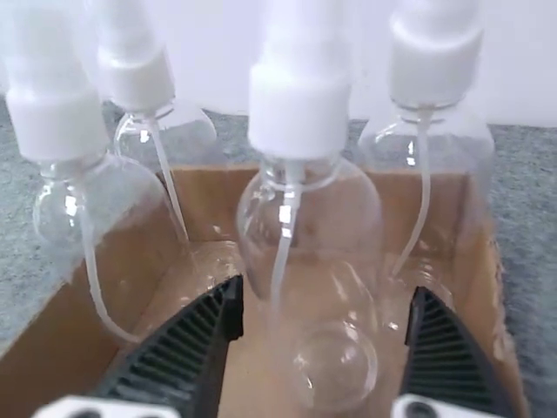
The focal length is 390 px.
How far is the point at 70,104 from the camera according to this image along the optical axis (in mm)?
104

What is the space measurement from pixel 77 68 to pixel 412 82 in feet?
0.29

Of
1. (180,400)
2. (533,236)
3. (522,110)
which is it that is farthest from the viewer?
(522,110)

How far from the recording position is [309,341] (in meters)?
0.18

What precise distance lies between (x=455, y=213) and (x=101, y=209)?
146 mm

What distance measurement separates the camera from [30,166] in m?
0.36

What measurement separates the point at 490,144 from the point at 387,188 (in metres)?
0.14

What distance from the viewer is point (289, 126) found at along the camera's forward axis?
0.09 meters

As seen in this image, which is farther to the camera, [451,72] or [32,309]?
[32,309]

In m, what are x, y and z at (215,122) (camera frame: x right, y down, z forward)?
(-0.068, -0.083, 0.373)

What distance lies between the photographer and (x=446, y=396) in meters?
0.08

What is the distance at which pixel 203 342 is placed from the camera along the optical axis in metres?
0.09

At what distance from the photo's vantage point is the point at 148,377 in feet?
0.26

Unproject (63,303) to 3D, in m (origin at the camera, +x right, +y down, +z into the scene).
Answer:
(-0.087, 0.037, 0.154)

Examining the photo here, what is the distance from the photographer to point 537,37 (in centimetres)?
25.3

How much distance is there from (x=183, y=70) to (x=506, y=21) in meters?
0.27

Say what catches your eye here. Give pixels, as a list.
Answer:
- upright spray bottle (309, 219)

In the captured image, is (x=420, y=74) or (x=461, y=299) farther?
(x=461, y=299)
